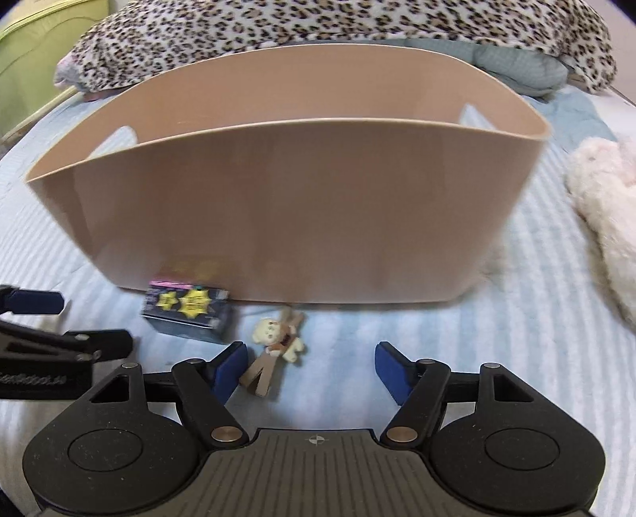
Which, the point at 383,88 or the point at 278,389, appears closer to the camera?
the point at 278,389

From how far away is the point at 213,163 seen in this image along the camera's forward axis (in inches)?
3.45

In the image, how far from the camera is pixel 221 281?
0.491 feet

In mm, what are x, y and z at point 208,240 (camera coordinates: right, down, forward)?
(-46, -17, 122)

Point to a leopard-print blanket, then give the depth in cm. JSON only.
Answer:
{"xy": [278, 28], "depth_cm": 42.3}

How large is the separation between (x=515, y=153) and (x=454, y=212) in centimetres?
3.4

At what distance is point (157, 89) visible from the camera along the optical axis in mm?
211

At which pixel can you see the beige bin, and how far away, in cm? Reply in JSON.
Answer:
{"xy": [278, 214], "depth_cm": 10.8}

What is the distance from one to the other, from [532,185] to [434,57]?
15.9 centimetres

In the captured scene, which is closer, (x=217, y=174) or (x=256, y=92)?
(x=217, y=174)

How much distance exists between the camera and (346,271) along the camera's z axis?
13.7 cm

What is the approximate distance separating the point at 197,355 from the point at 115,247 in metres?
0.077

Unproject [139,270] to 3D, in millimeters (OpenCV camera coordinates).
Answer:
(-103, -5, 152)

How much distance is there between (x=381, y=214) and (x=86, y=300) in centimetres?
21.9

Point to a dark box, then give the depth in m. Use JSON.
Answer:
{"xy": [189, 315], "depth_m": 0.145}

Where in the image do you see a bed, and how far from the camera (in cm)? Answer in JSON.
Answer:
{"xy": [516, 318], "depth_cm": 15.5}

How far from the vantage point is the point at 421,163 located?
8.5 cm

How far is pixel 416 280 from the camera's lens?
0.463 ft

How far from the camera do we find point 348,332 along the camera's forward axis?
0.161 m

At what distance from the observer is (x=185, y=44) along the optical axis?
454 millimetres

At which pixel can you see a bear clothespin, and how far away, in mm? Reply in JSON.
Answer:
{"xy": [276, 344], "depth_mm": 151}
